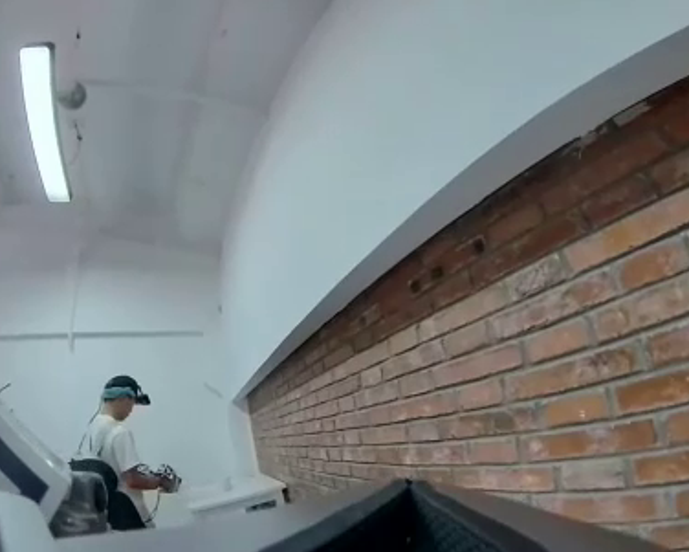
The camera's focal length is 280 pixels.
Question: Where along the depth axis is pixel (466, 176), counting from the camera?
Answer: 43.6 cm.

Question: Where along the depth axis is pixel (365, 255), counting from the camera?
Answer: 63.1 cm.

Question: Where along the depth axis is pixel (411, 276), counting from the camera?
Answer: 70.1 cm.

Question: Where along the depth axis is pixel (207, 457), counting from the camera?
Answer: 218.4 cm.

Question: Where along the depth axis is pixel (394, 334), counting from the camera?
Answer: 72.4 cm.

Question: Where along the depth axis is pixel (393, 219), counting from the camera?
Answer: 56.2 cm.

